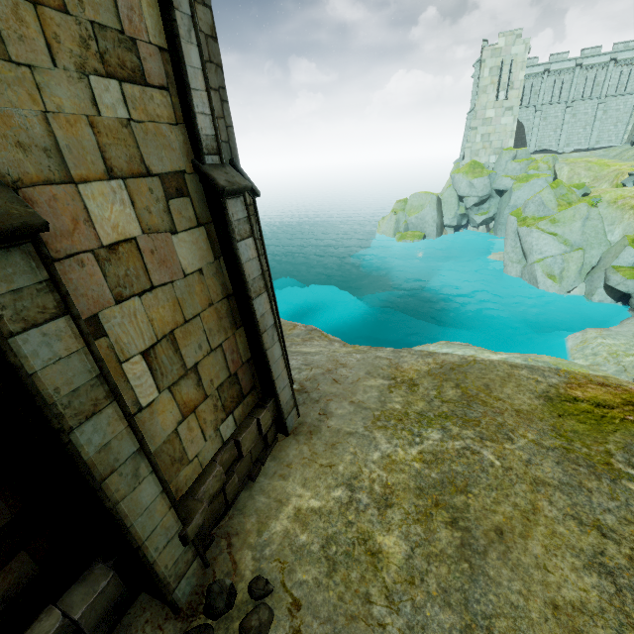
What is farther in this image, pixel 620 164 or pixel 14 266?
pixel 620 164

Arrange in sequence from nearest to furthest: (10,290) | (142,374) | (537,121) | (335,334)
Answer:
(10,290) → (142,374) → (335,334) → (537,121)

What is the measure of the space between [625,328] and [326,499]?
65.9 feet

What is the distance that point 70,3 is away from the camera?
12.0 feet

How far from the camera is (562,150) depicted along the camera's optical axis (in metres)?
47.2

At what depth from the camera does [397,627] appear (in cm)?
473

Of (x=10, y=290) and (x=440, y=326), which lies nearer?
(x=10, y=290)

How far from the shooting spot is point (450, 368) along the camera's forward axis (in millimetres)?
10180

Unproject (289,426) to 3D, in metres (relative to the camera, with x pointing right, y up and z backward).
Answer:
(-0.69, -2.75, -7.97)

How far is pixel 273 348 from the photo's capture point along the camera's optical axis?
725 cm

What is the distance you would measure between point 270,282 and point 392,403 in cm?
471

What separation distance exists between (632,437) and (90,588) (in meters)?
10.4

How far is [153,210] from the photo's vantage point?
15.7 feet

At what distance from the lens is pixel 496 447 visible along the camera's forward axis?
7.20m

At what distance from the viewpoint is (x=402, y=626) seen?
4.73 m

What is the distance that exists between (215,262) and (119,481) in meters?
3.76

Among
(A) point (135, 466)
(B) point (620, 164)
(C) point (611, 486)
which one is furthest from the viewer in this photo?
(B) point (620, 164)

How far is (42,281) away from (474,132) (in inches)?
1940

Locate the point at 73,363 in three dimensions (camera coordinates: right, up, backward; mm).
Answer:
(-2694, -510, -3512)

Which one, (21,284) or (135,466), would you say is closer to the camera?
(21,284)

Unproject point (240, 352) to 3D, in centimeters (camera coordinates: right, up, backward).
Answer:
(-164, -75, -675)

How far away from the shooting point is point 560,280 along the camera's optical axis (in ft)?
78.4

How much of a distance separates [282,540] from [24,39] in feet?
25.5
